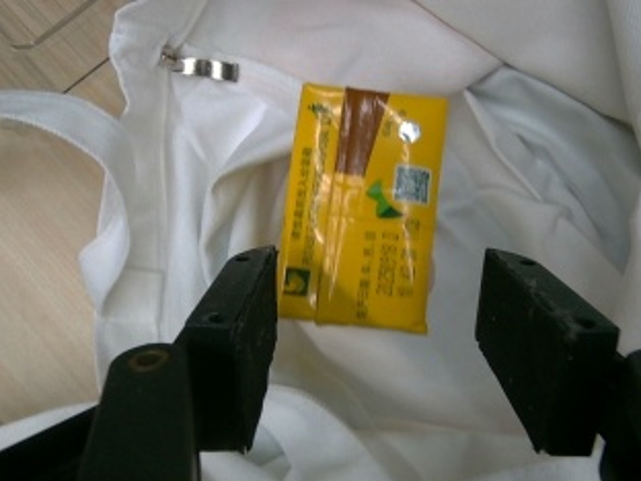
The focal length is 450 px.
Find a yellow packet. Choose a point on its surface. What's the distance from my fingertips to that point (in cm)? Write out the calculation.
Where the fingertips would meet: pixel (369, 272), depth ~ 11.2 cm
Yellow packet: pixel (366, 206), depth ~ 11.4 cm
Forward = object depth - fingertip depth = 11.4 - 11.2 = 0.2 cm
Right of the fingertips ~ -0.1 cm
Down from the fingertips ~ -1.7 cm
Total distance = sqrt(forward**2 + right**2 + down**2) = sqrt(0.2**2 + (-0.1)**2 + (-1.7)**2) = 1.7 cm
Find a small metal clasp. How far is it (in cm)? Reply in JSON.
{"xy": [198, 66], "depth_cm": 21.0}
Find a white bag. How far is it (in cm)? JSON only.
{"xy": [566, 155], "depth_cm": 21.5}
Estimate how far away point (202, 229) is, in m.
0.184
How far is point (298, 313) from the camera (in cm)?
9.4
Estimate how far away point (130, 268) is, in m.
0.201
